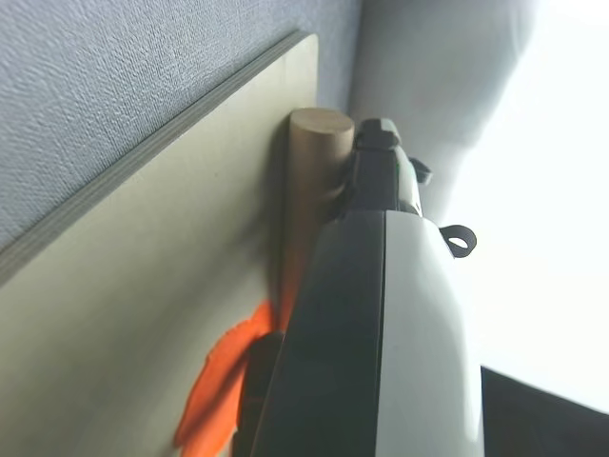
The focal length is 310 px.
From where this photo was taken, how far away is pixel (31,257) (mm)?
48 millimeters
